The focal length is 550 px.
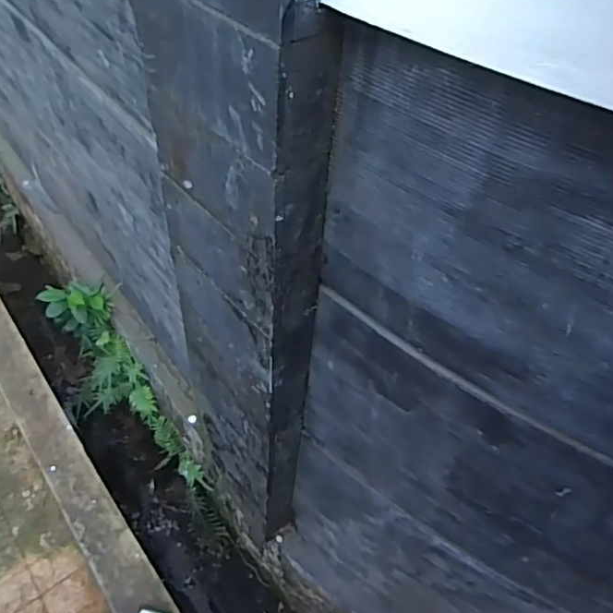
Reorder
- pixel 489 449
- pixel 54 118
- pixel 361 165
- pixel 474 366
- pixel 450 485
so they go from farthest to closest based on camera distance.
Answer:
pixel 54 118 > pixel 450 485 > pixel 489 449 > pixel 474 366 > pixel 361 165

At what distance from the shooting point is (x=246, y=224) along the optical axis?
29.89 inches

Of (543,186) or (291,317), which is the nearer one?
(543,186)

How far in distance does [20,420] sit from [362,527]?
1078 millimetres

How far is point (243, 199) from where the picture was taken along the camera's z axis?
0.730 m

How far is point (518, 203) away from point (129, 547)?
4.412 feet

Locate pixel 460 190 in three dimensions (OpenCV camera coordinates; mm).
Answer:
(159, -120, 580)

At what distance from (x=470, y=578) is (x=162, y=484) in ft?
4.161

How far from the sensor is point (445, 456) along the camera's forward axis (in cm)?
87.9

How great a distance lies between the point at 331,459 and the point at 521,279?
68.5 cm

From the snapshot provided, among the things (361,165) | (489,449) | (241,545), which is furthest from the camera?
(241,545)

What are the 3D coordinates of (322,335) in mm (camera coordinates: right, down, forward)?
(26, 49, 929)

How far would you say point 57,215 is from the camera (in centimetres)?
220.3

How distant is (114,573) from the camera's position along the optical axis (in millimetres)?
1417

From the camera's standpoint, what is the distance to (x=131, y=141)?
4.023 ft

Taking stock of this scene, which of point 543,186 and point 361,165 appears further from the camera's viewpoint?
point 361,165

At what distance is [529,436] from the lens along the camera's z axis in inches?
29.40

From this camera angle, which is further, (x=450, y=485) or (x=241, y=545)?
(x=241, y=545)

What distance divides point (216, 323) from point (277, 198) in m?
0.422

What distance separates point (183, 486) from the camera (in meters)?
2.022

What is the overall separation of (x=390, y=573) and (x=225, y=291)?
0.820 metres

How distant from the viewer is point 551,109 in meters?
0.478

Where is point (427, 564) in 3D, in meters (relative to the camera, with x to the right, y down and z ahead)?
(0.250, 0.534, 1.162)
